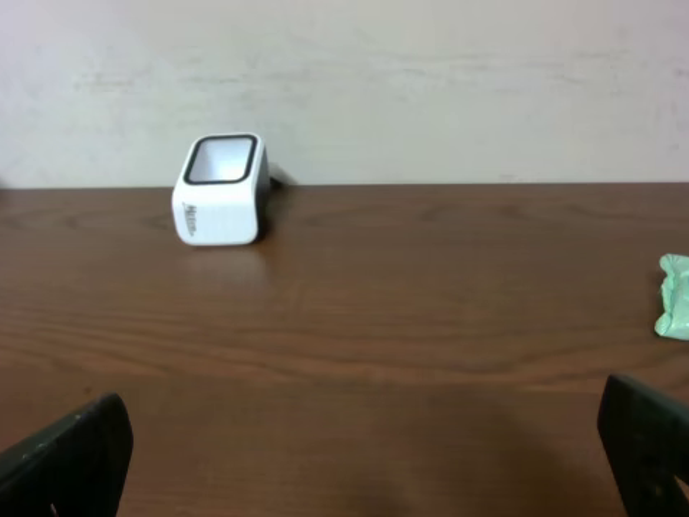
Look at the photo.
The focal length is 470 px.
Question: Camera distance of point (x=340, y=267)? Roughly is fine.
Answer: 45 centimetres

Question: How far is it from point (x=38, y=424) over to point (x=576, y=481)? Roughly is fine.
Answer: 34 centimetres

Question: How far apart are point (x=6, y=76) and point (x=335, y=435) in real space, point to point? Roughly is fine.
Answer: 63 centimetres

